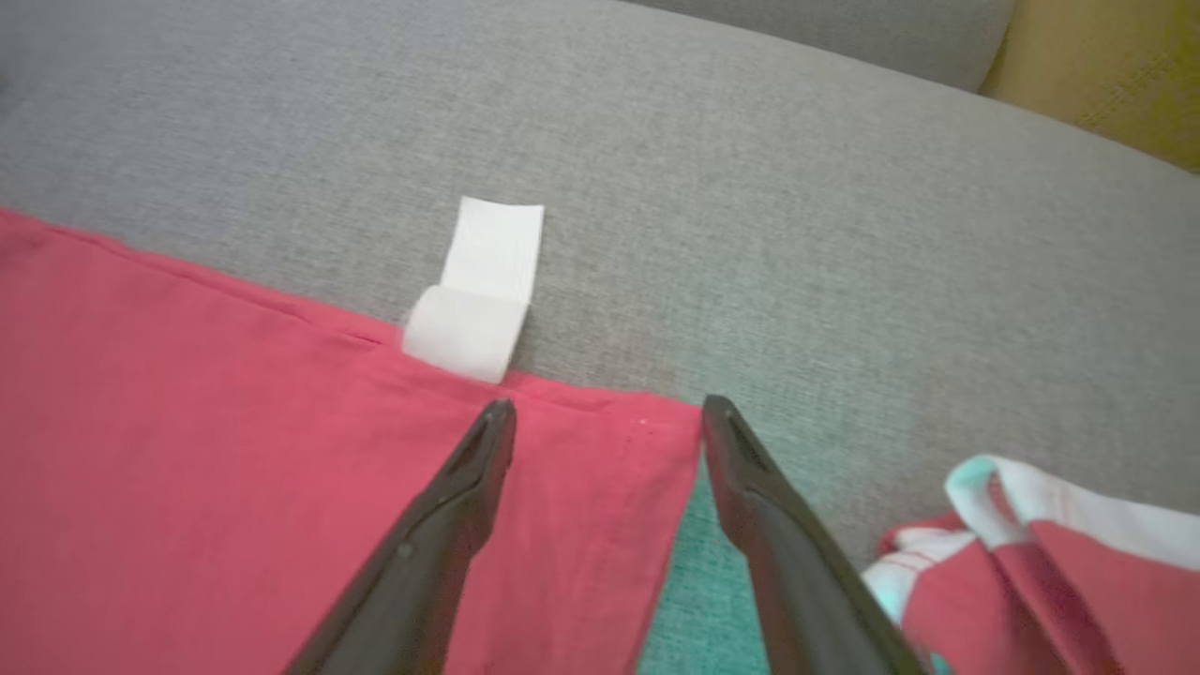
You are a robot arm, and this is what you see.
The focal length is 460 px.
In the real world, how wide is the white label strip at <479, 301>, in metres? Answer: about 0.027 metres
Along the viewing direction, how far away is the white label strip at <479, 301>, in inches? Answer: about 5.0 inches
